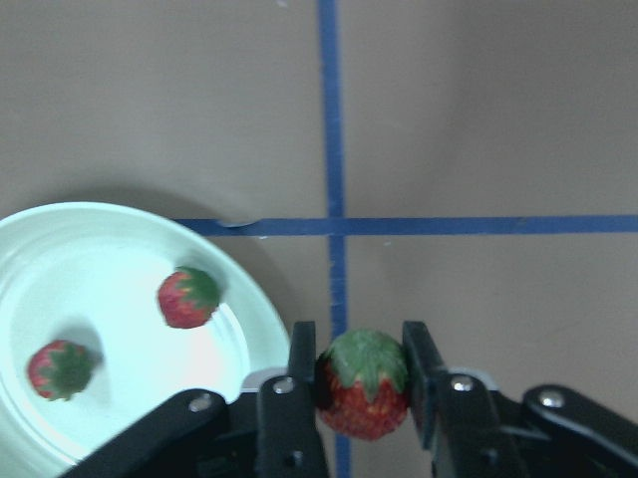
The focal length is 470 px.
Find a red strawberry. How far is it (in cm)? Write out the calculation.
Position in the image: (362, 368)
Endpoints: (359, 329), (363, 438)
Span in pixels = √((363 − 359)² + (438 − 329)²) = 109 px
Actual span ≈ 3.1 cm
Distance = focal length × actual span / span in pixels = 470 × 3.1 / 109 = 13.4 cm
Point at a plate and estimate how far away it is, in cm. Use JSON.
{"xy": [85, 266], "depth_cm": 25.1}
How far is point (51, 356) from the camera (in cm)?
24.2
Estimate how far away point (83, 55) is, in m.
0.232
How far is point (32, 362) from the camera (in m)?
0.242
